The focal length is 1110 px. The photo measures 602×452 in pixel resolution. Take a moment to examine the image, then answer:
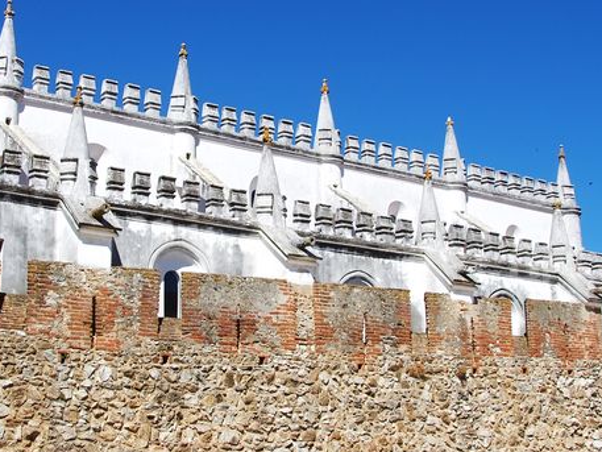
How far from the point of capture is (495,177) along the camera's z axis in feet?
161

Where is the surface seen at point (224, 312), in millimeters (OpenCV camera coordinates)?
(-955, 1079, 13866)

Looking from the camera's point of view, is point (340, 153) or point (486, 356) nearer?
point (486, 356)

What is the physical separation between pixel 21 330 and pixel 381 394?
5.00 m

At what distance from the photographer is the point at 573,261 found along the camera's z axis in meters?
38.9

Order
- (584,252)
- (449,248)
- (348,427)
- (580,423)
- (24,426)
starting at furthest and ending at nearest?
(584,252), (449,248), (580,423), (348,427), (24,426)

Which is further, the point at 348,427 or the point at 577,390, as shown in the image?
the point at 577,390

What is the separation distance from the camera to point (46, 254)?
25677 mm

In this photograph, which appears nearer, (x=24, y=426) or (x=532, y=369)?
(x=24, y=426)

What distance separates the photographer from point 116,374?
12.9 m

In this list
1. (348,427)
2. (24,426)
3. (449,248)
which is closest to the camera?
(24,426)

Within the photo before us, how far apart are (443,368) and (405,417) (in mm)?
993

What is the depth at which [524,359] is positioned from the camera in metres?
16.6

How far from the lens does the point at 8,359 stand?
1224cm

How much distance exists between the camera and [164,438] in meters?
13.1

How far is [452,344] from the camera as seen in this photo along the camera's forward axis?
15804mm

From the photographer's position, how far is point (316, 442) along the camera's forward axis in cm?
1418

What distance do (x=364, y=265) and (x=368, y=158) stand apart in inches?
471

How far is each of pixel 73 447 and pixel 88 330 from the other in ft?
4.35

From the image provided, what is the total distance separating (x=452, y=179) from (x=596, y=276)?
8.48m

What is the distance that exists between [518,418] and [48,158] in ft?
48.0

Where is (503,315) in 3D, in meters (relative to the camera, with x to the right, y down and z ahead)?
(2.97, 1.30, 16.58)

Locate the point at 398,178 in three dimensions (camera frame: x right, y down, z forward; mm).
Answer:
(3877, -1905, 44531)
